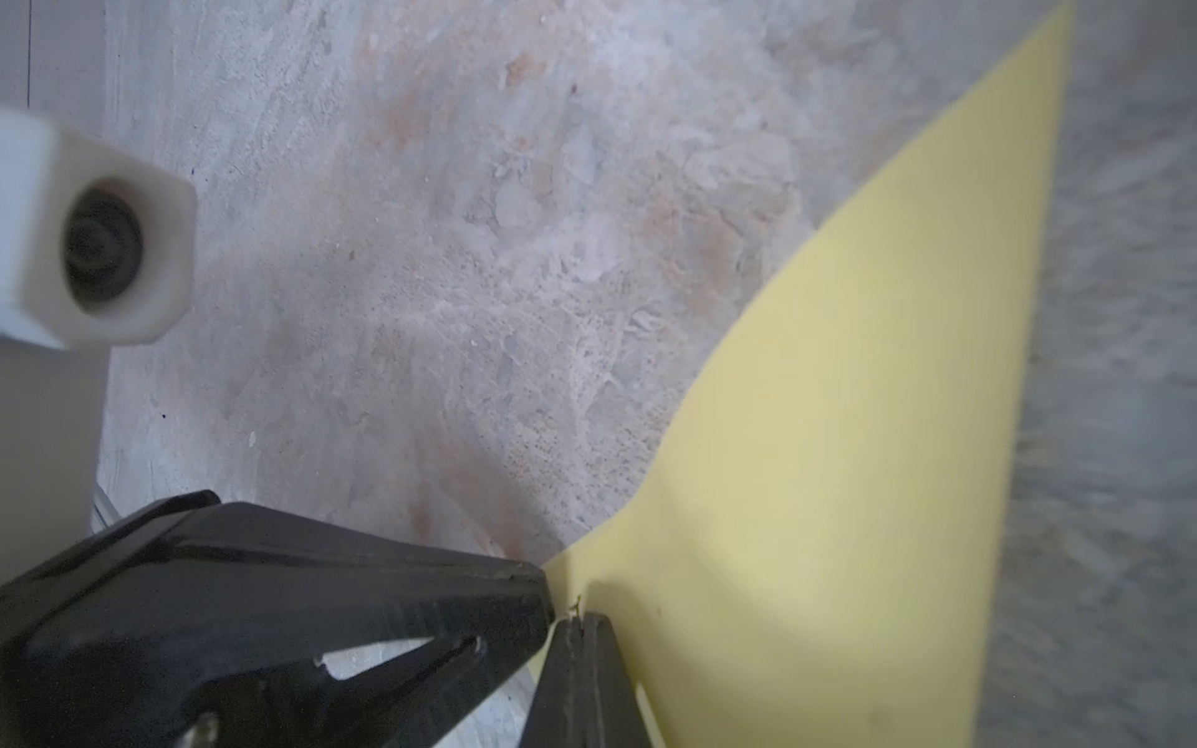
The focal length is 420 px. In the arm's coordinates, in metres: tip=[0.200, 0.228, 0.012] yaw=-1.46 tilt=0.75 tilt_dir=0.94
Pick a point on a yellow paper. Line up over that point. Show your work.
Yellow paper: at (787, 575)
Going straight down, the gripper lands at: (593, 627)
Error right in the picture ≈ 0.042 m
Error up in the picture ≈ 0.021 m
Picture right, in the arm's axes = (cos(yaw), sin(yaw)) = (cos(-1.46), sin(-1.46)) = (0.111, -0.994)
Picture up, in the arm's axes = (-sin(yaw), cos(yaw)) = (0.994, 0.111)
Move = error right × picture right + error up × picture up = 0.042 × (0.111, -0.994) + 0.021 × (0.994, 0.111) = (0.026, -0.039) m
Goal = tip + move = (0.200, 0.228) + (0.026, -0.039) = (0.226, 0.189) m
Distance to move = √(0.026² + (-0.039)²) = 0.047 m
Lined up already (within 0.02 m)? 0.047 ≥ 0.02, so no
